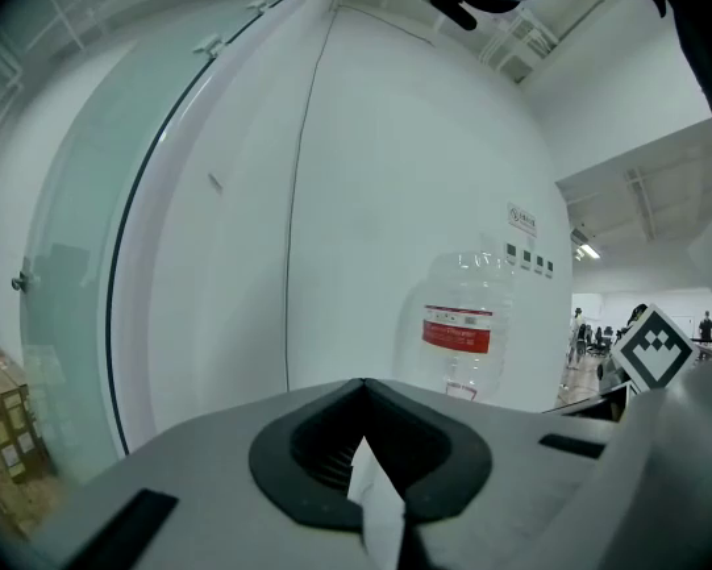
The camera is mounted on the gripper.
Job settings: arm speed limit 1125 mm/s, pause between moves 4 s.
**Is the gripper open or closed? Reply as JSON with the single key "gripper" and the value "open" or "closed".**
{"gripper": "closed"}

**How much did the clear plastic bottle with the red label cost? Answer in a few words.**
Can't tell from the photo.

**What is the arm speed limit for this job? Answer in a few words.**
1125 mm/s

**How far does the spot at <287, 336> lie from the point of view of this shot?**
54.6 cm.

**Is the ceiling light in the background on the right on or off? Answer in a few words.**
It is on.

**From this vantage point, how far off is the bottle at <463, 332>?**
42.1 cm.

